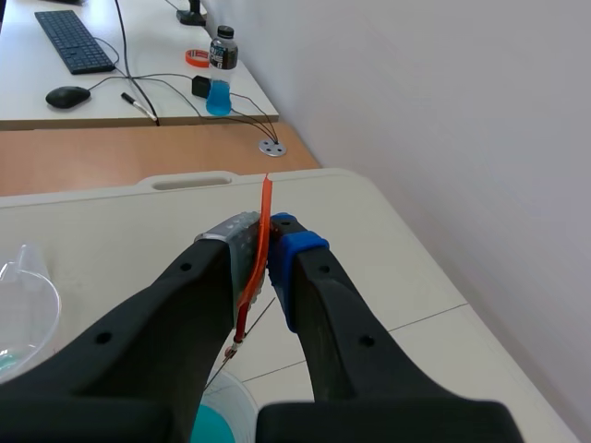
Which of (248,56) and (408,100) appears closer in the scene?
(408,100)

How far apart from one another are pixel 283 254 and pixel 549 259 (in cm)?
51.9

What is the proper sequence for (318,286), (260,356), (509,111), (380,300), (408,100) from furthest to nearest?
(408,100), (509,111), (380,300), (260,356), (318,286)

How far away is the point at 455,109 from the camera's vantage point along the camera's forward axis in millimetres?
580

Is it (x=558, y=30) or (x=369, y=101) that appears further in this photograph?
(x=369, y=101)

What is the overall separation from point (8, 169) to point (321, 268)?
2.711 feet

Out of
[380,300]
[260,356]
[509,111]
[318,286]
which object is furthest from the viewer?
[509,111]

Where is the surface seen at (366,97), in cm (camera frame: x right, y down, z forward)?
(13.7, -25.7, 75.8)

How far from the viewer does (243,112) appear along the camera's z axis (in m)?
1.01

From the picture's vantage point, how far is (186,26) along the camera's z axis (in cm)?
134.0

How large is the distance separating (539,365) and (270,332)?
42.8 cm

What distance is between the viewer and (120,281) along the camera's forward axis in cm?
35.5

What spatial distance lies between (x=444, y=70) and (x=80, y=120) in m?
0.78

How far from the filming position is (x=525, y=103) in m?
0.49

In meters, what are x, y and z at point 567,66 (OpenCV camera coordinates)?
(0.328, -0.188, 0.439)

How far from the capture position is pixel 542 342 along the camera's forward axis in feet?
1.68

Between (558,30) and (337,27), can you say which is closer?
(558,30)

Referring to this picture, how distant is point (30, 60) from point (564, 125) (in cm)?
119.5

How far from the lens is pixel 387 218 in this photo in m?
0.51

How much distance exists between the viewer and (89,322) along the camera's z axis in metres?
0.32

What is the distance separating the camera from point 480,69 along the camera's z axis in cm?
53.3

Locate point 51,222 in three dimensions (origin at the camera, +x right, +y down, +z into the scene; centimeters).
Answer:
(-26.3, 0.4, 37.6)

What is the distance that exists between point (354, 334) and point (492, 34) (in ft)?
1.93
